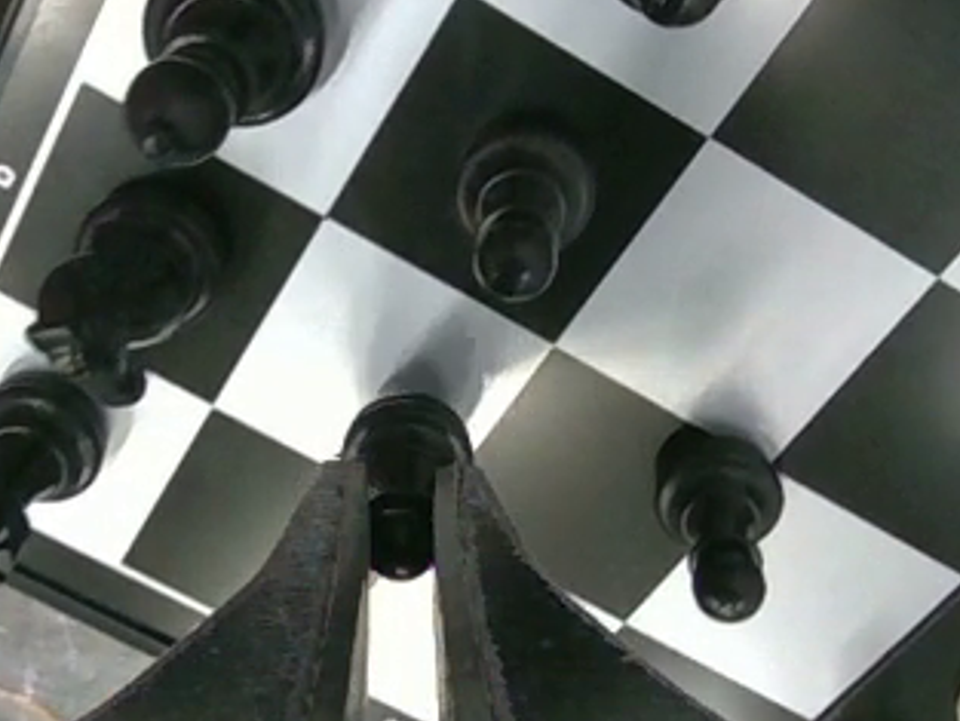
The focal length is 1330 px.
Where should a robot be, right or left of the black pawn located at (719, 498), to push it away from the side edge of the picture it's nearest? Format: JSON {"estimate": "right"}
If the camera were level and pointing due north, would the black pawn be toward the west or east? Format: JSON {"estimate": "east"}
